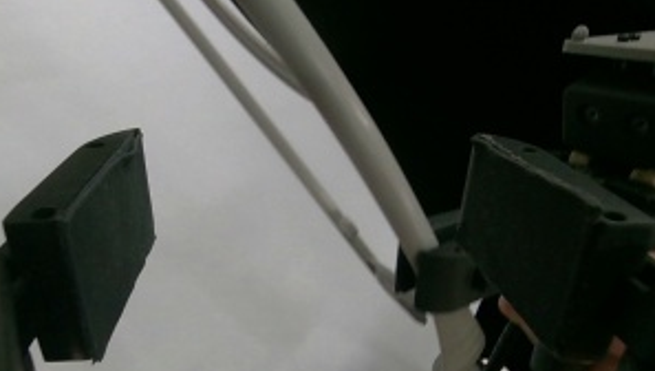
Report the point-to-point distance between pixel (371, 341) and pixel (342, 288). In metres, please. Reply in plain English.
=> Roughly 0.046 m.
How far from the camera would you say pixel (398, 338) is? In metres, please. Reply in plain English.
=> Maybe 0.384 m.
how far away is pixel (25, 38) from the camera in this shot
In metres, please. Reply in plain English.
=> Depth: 0.319 m.
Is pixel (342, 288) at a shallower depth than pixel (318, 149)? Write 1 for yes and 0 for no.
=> 1
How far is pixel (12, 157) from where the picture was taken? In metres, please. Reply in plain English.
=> Its depth is about 0.253 m.
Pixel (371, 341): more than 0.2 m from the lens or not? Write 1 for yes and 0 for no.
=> 1
